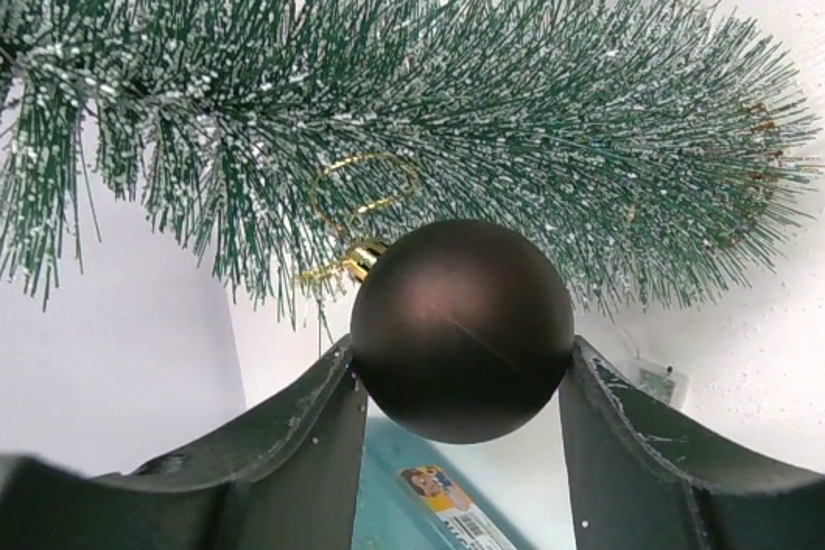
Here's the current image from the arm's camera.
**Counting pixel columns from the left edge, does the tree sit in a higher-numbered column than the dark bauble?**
No.

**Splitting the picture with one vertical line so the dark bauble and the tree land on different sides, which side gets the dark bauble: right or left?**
Right.

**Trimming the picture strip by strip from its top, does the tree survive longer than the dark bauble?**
No.

